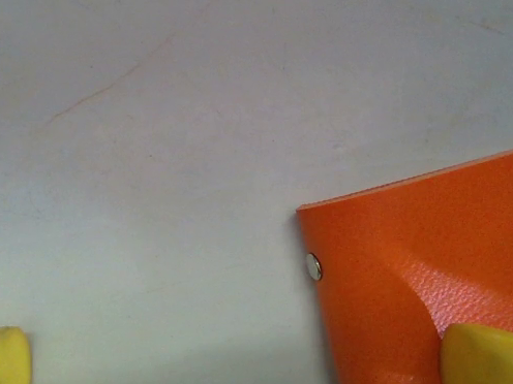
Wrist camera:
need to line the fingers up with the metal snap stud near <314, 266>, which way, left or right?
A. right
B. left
A
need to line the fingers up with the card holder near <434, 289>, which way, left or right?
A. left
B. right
B
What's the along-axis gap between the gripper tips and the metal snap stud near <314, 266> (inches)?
0.4 inches
